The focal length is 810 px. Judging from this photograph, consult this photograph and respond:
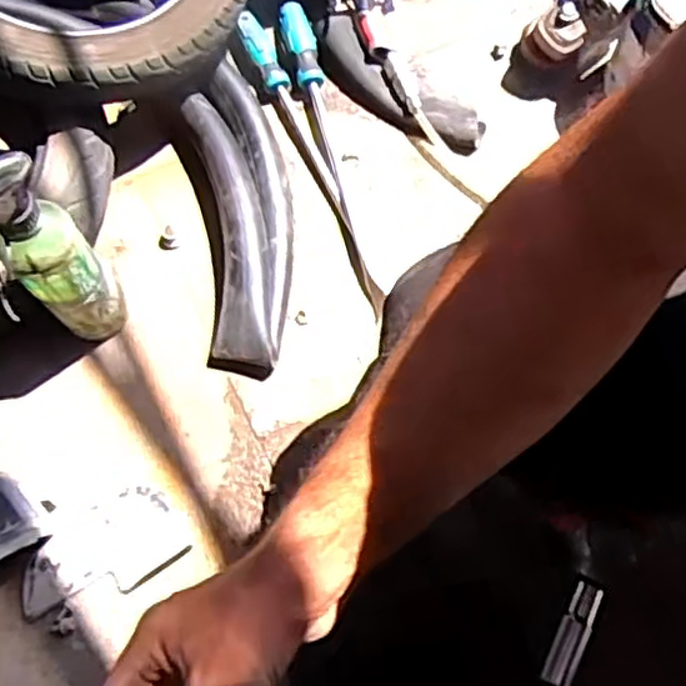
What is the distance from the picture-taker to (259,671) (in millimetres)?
416

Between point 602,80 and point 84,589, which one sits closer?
point 84,589

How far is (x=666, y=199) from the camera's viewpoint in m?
0.322

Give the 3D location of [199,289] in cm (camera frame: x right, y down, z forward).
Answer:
(-13.8, -5.3, 77.9)

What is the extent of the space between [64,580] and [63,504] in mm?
63

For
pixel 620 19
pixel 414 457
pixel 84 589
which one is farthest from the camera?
pixel 620 19

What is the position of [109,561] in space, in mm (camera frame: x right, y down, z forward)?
(-195, 180, 703)

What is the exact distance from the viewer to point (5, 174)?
1.738ft

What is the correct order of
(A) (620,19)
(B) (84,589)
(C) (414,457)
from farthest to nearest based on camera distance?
1. (A) (620,19)
2. (B) (84,589)
3. (C) (414,457)

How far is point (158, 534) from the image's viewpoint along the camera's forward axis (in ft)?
2.318

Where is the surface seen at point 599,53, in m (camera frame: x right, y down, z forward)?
(0.280, -0.317, 0.858)

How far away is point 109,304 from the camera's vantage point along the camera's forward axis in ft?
2.352

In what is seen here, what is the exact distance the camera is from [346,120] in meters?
0.841

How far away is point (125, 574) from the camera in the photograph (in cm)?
69.7

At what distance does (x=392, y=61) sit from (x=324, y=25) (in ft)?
0.274

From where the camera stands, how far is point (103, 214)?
2.528ft

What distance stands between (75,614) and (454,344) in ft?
1.522

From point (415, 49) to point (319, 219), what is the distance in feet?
0.750

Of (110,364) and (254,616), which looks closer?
(254,616)

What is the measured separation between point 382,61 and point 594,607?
1.766 ft

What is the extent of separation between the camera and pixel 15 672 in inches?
27.06

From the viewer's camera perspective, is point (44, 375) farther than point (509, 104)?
No

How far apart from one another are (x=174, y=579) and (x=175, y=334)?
0.706 ft
